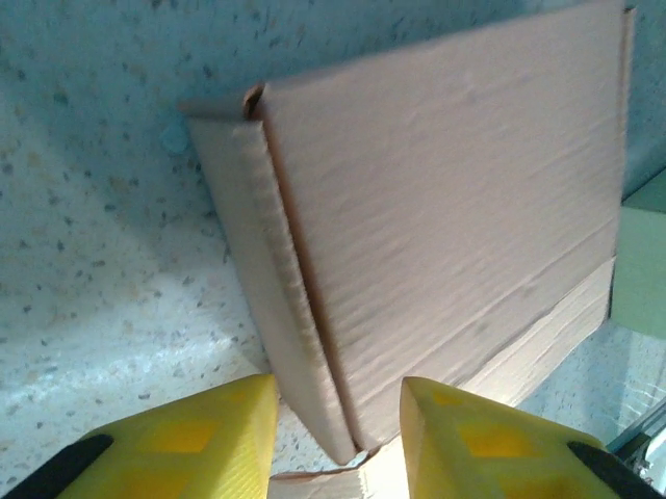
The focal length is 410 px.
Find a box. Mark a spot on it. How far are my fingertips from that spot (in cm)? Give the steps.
Where the fingertips would meet: at (338, 397), depth ≈ 9.3 cm
Box: at (639, 281), depth ≈ 28.2 cm
Ahead = object depth - fingertip depth = 28.2 - 9.3 = 18.9 cm
Right of the fingertips ≈ 21.5 cm
Down from the fingertips ≈ -1.1 cm
Total distance = √(ahead² + right² + down²) = √(18.9² + 21.5² + (-1.1)²) = 28.6 cm
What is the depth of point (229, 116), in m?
0.085
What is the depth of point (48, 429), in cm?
10.9
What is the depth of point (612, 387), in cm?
36.6
